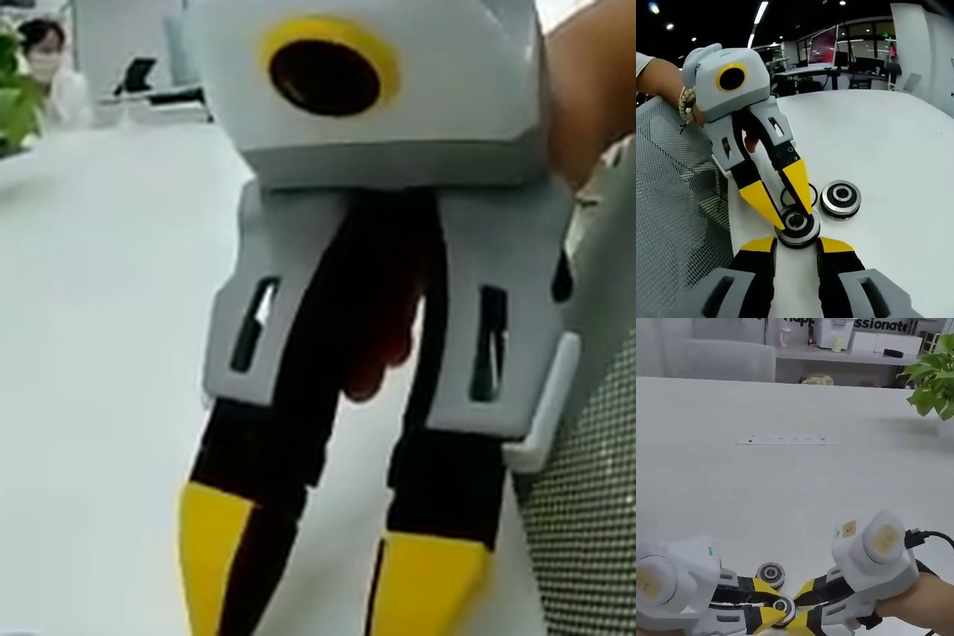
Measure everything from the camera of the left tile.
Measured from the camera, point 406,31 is 114 millimeters away.
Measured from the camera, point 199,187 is 772 millimeters away.
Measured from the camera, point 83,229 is 586 millimeters away.
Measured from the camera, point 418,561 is 124 millimeters away.
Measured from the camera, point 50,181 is 892 millimeters away.
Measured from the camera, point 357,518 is 205 millimeters away.
